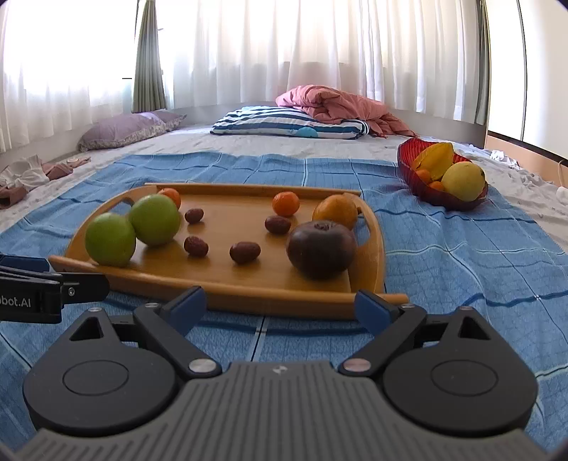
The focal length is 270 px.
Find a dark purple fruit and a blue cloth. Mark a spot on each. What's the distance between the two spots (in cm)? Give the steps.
Dark purple fruit: pixel (321, 248), depth ≈ 22.4 cm
Blue cloth: pixel (462, 266), depth ≈ 24.7 cm
Difference in the image plane ≈ 17.2 cm
Depth difference = 24.7 - 22.4 = 2.3 cm
Total distance = √(difference in the image plane² + depth difference²) = √(17.2² + 2.3²) = 17.4 cm
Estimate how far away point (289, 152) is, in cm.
79.4
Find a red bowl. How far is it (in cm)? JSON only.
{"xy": [411, 175], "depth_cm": 45.3}
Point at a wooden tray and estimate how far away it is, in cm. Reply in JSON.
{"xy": [227, 291], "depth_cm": 20.2}
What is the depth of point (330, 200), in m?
0.289
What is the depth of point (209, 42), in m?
1.406
